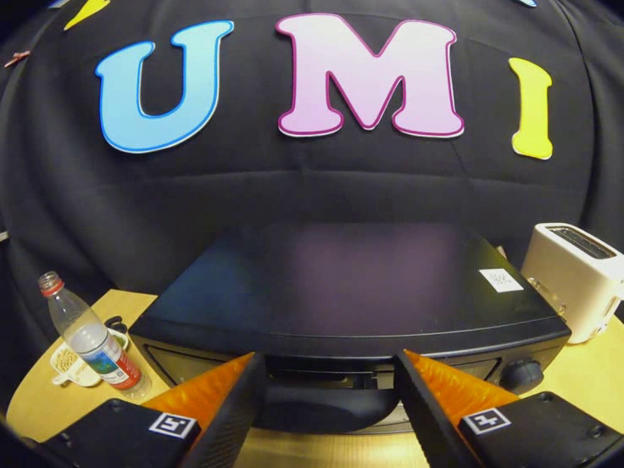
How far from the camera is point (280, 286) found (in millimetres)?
210

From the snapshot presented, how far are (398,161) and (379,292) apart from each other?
0.374m

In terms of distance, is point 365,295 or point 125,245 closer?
point 365,295

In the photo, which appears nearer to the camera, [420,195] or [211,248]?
[211,248]

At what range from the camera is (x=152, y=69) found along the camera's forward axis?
38.4 centimetres

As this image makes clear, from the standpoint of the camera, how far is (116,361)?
0.771 feet

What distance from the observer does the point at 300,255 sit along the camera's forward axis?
260mm

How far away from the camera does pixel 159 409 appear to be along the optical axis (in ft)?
0.236

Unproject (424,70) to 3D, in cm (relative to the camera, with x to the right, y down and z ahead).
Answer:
(20.4, -36.0, 40.8)

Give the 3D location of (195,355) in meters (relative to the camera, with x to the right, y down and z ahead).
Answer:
(-0.078, 0.090, 0.155)

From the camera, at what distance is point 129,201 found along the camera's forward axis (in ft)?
1.616

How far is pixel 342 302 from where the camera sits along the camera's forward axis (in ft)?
0.615

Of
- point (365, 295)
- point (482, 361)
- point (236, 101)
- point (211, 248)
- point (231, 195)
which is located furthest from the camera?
point (231, 195)

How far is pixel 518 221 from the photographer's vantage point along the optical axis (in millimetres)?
539

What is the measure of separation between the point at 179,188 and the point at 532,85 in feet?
2.724

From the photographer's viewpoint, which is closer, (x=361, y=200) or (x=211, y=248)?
(x=211, y=248)

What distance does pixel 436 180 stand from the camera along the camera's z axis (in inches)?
19.74

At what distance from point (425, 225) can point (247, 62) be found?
1.439 ft

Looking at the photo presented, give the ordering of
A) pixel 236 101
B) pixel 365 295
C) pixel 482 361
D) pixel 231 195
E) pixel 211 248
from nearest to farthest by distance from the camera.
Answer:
pixel 482 361 < pixel 365 295 < pixel 211 248 < pixel 236 101 < pixel 231 195

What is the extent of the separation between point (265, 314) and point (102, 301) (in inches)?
22.29

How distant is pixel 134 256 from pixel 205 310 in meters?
0.491

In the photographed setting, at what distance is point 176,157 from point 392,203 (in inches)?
16.93

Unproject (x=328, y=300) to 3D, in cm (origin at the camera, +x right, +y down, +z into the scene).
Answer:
(1.1, 5.4, 19.1)
